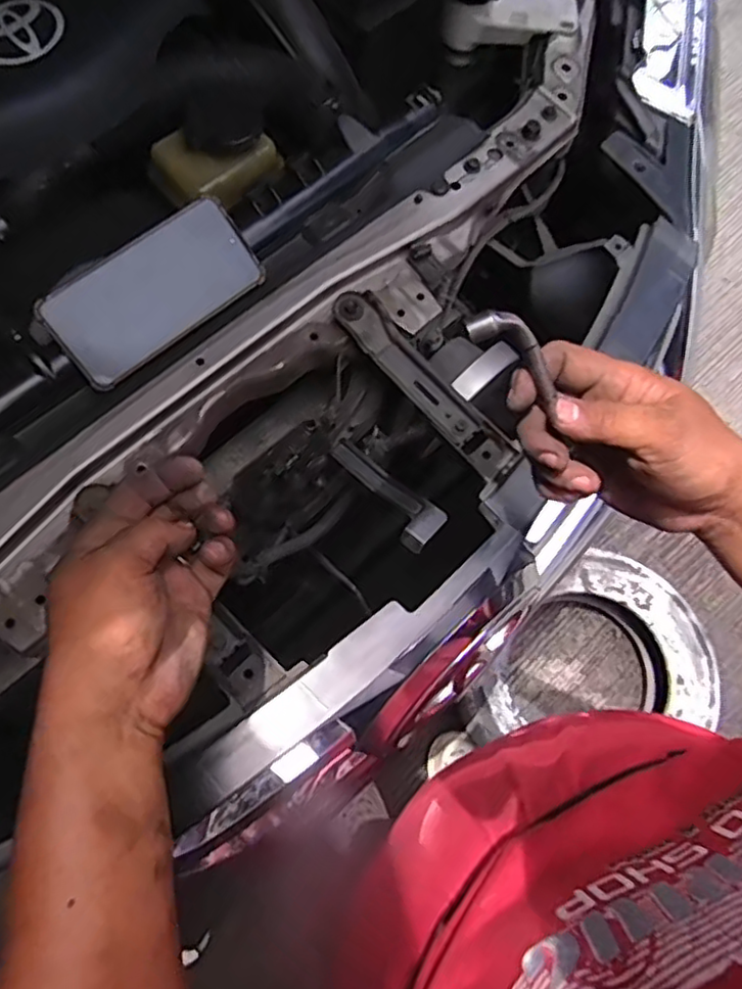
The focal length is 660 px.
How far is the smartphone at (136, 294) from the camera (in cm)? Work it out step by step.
Edge pixels: (64, 352), (236, 231)
True span across the view ≈ 16.4 cm
Span in the image = √((236 - 64)² + (352 - 231)²) = 210 px
Distance from the camera = focal length · true span / span in the image = 660 · 16.4 / 210 = 51.5 cm
